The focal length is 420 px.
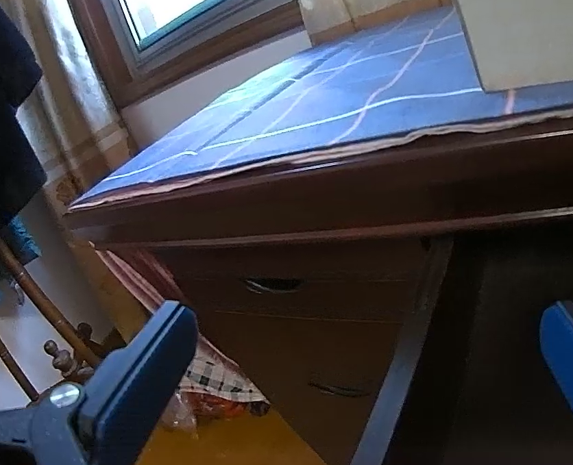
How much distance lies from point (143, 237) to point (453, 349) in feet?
0.854

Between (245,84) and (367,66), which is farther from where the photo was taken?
(245,84)

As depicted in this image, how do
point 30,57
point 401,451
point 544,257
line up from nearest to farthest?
point 401,451
point 544,257
point 30,57

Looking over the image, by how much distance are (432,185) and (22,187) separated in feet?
3.202

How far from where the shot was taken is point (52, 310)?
1.017 meters

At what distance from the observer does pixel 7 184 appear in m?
0.835

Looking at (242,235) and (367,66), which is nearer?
(242,235)

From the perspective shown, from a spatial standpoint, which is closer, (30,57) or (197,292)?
(197,292)

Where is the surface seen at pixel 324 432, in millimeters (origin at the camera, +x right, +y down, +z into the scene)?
(43, 286, 550)

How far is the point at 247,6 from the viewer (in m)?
0.875

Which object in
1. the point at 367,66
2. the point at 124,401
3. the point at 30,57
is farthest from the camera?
the point at 30,57

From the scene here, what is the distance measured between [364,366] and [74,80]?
1166 millimetres

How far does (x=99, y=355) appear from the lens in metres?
1.261

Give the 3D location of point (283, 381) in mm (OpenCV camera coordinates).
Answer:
(-9, 181, 491)

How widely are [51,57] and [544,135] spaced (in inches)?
53.03

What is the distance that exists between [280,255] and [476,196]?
18.3 centimetres

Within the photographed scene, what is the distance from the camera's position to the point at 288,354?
0.438m

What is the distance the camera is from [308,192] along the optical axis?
221 mm

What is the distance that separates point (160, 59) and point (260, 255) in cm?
98.1

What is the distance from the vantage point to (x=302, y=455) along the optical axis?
2.767 ft

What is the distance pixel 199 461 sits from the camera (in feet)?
3.065

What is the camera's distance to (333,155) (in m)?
0.206

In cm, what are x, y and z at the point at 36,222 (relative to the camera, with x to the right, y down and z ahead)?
(-86.9, -0.7, 126.6)
